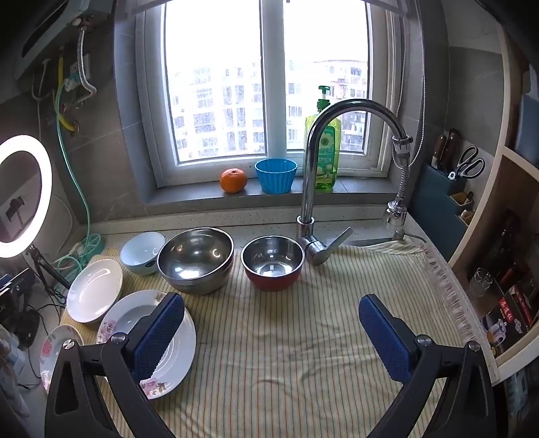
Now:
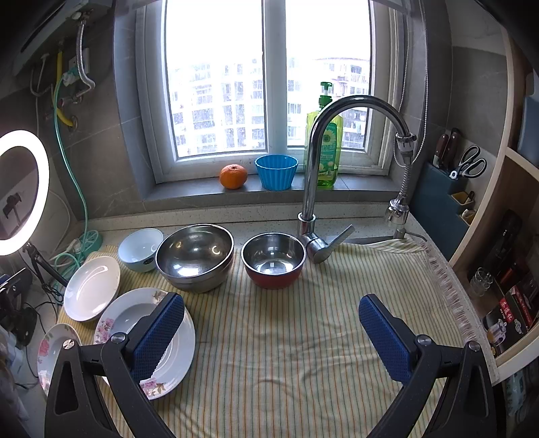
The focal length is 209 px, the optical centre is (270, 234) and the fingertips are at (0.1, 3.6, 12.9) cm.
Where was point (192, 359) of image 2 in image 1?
[193, 359]
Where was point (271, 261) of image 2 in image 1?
[270, 263]
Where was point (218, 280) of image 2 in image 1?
[218, 283]
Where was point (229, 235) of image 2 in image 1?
[229, 238]
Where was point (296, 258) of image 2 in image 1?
[295, 260]
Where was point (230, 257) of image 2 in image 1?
[230, 260]
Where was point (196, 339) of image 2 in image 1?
[196, 340]
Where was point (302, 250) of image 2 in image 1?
[301, 252]
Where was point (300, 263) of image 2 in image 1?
[299, 265]
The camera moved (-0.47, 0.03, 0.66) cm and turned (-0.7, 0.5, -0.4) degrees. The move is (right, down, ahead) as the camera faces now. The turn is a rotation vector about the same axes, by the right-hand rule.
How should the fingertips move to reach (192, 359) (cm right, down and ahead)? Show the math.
Match in image 1: (193, 359)
Lens distortion: too large to triangulate
Depth ≈ 23.7 cm
Right of the camera ≈ -10.8 cm
Down from the camera ≈ 17.3 cm
Offset = (right, down, depth) - fingertips = (-10.8, 17.3, 23.7) - (0.1, 3.6, 12.9) = (-10.9, 13.7, 10.8) cm
Would closing now pinch that exact spot? no
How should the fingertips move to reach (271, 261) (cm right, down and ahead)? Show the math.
Match in image 1: (270, 263)
Lens distortion: small
With the camera's turn undone = (270, 263) rotated by (0.7, -0.5, 0.4) degrees = (268, 260)
Shift in x = 268 - 271 = -3 px, too small to triangulate
Depth ≈ 39.5 cm
Right of the camera = (x - centre x) · depth / focal length = (271 - 270) · 39.5 / 209 = 0.2 cm
Down from the camera = (y - centre y) · depth / focal length = (261 - 234) · 39.5 / 209 = 5.1 cm
Offset = (right, down, depth) - fingertips = (0.2, 5.1, 39.5) - (0.1, 3.6, 12.9) = (0.1, 1.5, 26.6) cm
Would closing now pinch that exact spot? no
